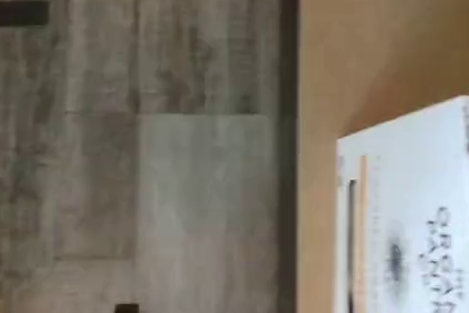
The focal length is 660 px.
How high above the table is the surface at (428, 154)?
6.0 inches.

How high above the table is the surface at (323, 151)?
0.0 inches.

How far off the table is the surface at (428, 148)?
6.0 inches.

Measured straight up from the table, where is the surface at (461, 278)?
6.9 inches.

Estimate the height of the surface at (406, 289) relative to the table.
5.0 inches.

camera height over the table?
15.6 inches.

